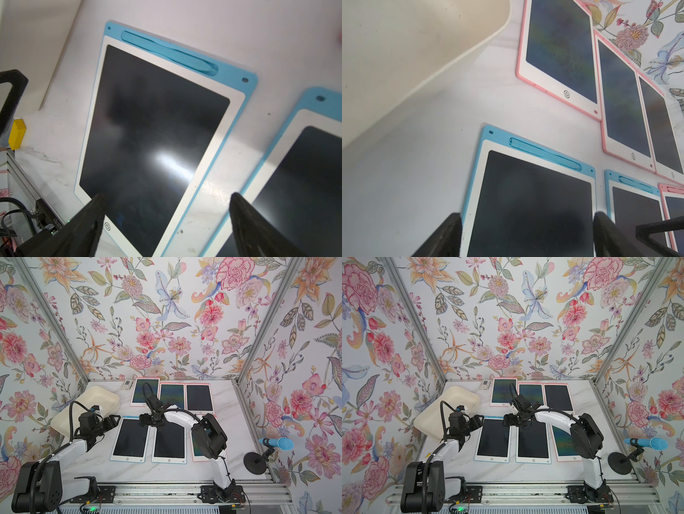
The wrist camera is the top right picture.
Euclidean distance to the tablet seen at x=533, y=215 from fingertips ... 4.5 inches
